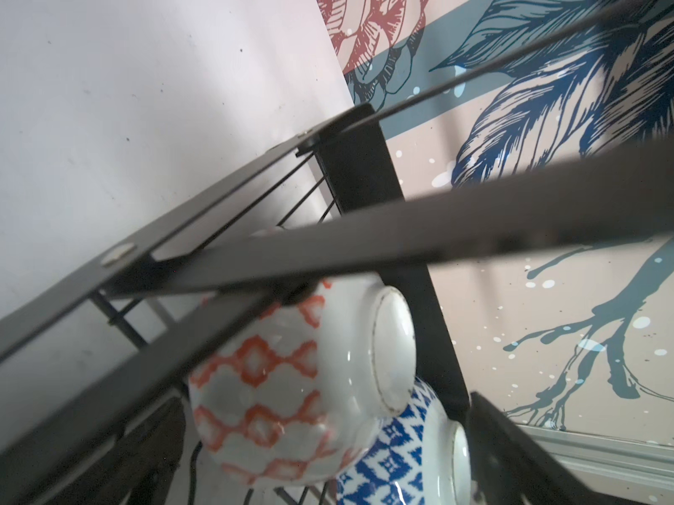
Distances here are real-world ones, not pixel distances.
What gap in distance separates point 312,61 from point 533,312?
0.437m

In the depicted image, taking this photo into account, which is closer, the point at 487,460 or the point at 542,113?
the point at 487,460

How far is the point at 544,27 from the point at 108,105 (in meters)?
0.361

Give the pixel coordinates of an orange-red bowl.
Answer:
(276,385)

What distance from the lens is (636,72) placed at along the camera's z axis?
270 mm

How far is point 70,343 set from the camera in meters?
0.093

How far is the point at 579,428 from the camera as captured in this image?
50.9 cm

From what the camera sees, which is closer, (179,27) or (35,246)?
(35,246)

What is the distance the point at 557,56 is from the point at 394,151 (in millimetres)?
177

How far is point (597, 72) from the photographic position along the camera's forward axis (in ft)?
0.912

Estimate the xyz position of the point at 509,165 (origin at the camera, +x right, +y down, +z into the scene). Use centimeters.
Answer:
(20.6, -9.8, 34.6)

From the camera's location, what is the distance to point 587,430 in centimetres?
50.6

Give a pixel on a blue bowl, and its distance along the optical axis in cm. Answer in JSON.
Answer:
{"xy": [397, 462], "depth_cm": 15.1}

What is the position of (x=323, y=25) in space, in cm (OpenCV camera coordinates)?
(-1.4, -21.4, 28.4)

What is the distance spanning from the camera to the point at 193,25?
0.511 ft

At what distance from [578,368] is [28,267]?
0.619 m

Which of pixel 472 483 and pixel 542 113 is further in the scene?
pixel 542 113

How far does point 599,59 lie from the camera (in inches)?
10.76

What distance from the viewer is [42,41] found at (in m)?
0.100
